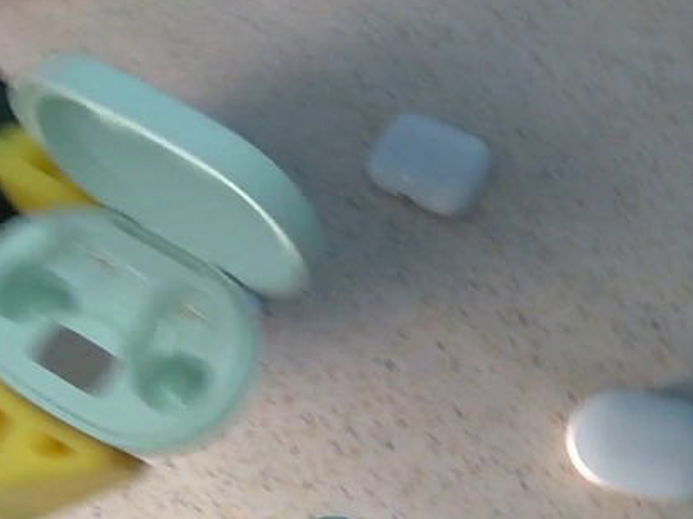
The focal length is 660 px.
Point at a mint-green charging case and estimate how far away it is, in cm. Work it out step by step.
Pixel: (114, 313)
Edge pixels: (43, 406), (198, 113)
Apparent size = √((198 − 43)² + (406 − 113)²) = 331 px
Real size ≈ 5.9 cm
Depth = focal length × real size ÷ apparent size = 660 × 5.9 ÷ 331 = 11.8 cm
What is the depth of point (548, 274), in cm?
32.1
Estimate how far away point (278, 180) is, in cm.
10.6
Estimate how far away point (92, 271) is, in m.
0.132
